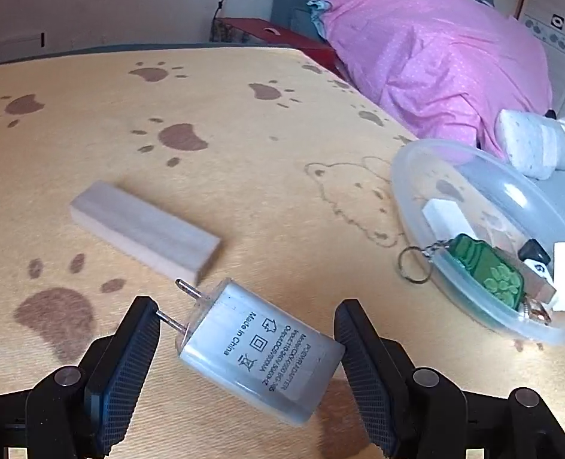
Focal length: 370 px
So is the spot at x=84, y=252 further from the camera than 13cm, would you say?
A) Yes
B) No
A)

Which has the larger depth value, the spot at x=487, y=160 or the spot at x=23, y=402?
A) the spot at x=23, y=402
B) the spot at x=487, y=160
B)

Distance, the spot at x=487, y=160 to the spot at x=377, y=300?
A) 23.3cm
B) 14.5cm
A)

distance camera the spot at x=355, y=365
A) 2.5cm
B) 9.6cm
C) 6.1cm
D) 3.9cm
B)

